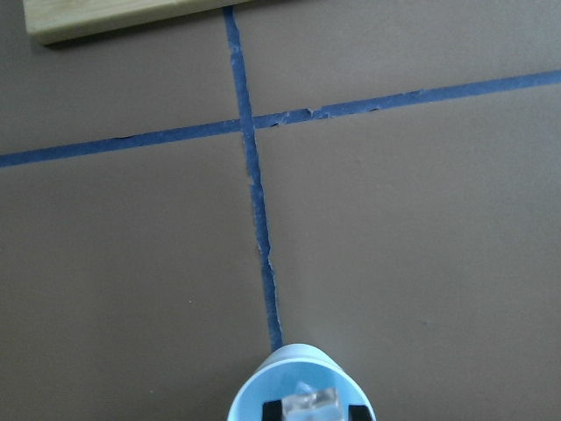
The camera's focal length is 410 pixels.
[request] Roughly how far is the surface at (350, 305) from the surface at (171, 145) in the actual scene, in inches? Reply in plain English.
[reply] The vector from the surface at (350, 305) to the surface at (171, 145) has a length of 7.1 in.
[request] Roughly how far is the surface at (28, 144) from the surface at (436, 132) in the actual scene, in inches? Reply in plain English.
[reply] The vector from the surface at (28, 144) to the surface at (436, 132) has a length of 12.4 in.
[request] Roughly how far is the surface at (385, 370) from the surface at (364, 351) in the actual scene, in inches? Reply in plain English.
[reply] The vector from the surface at (385, 370) to the surface at (364, 351) has a length of 0.8 in.
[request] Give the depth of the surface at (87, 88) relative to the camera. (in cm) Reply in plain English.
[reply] The distance between the lens and the surface at (87, 88) is 32.0 cm.
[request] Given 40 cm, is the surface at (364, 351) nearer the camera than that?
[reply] yes
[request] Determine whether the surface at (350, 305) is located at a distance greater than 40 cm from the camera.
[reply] no
